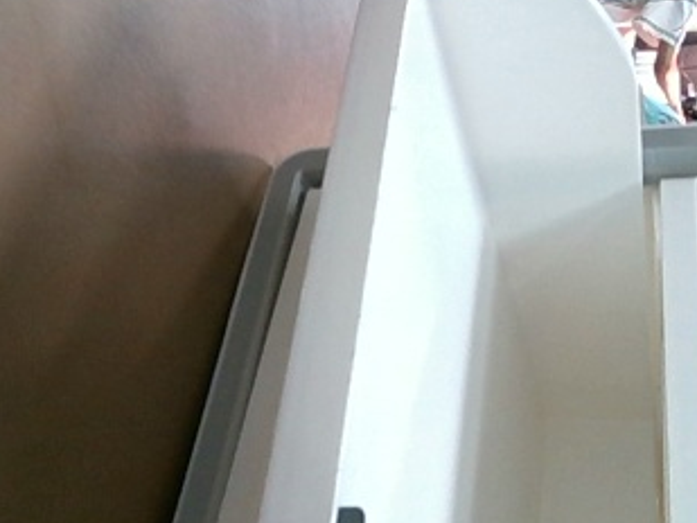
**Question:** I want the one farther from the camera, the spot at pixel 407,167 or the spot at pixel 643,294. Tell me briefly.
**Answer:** The spot at pixel 643,294 is further away.

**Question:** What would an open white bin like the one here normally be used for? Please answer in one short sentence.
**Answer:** It is normally used for holding or storing things.

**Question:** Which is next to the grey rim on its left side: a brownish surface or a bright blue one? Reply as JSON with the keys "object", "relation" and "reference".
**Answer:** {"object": "brownish surface", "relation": "next to, on the left", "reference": "grey rim"}

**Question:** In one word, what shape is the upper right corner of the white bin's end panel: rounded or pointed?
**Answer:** Rounded

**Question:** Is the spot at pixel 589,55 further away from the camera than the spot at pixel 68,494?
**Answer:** yes

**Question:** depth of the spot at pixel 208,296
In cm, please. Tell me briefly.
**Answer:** About 29.8 cm from the camera.

